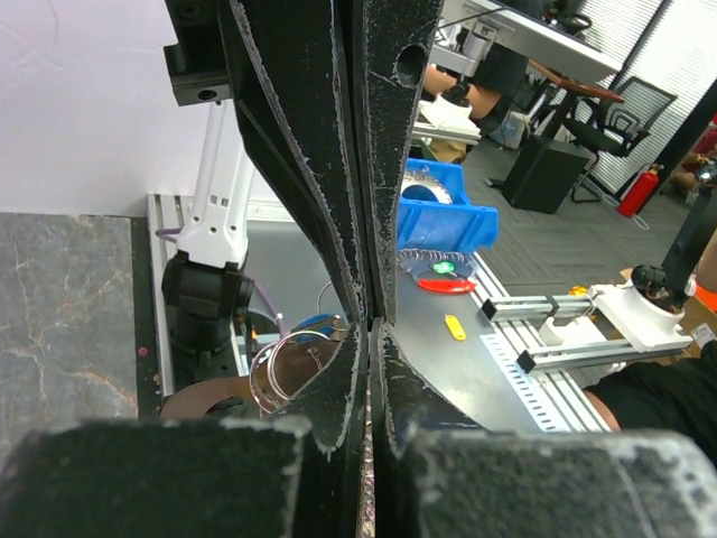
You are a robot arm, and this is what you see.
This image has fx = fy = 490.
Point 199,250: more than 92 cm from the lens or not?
no
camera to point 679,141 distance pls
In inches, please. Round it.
about 139 in
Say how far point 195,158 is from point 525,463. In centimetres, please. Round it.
about 80 cm
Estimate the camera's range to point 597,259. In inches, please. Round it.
about 116 in
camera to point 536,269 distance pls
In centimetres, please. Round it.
about 261 cm
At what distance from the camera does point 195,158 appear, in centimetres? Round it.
about 76 cm
